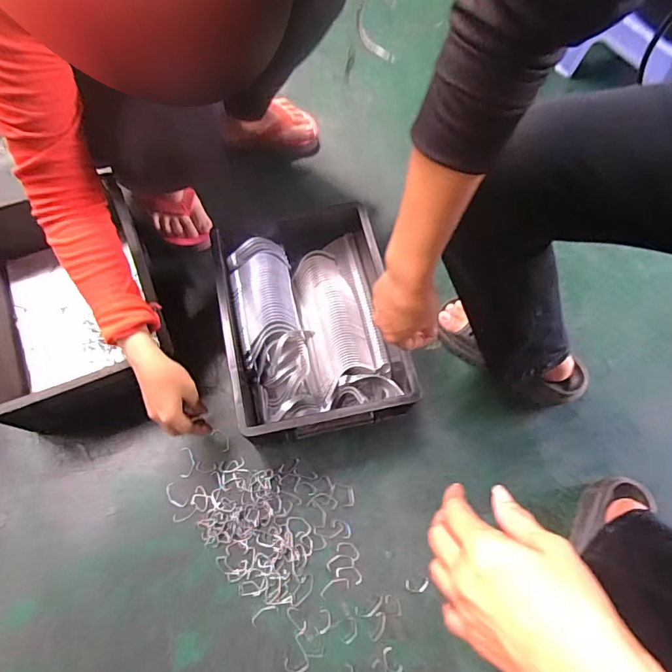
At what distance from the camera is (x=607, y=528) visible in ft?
1.891

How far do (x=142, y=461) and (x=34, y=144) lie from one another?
0.437 metres

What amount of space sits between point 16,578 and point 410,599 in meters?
0.535

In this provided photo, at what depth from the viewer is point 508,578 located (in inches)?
8.99

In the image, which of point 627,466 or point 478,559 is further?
point 627,466

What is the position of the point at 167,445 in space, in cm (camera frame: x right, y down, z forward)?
(-25.5, 16.5, 68.2)

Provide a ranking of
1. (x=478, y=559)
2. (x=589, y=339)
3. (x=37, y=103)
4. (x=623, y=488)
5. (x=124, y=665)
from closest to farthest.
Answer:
(x=478, y=559) → (x=37, y=103) → (x=124, y=665) → (x=623, y=488) → (x=589, y=339)

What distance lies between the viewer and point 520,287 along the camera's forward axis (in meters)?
0.522

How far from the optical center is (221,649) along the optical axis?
0.585 metres

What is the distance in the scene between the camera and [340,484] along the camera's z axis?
678 mm

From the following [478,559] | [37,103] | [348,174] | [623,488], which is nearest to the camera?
[478,559]

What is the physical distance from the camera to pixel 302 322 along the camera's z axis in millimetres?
690

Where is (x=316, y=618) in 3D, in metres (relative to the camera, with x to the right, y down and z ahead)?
(-0.027, 0.377, 0.604)

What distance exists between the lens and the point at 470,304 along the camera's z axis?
1.762 feet

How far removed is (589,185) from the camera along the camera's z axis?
0.422 m

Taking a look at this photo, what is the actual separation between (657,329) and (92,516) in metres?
0.942

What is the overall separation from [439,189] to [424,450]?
1.558ft

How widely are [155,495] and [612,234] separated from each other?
25.97 inches

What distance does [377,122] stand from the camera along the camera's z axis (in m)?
0.946

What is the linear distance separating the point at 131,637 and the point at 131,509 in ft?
0.517

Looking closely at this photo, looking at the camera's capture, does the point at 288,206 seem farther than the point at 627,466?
Yes

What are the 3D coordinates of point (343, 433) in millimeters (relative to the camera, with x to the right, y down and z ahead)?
(12, 154, 714)
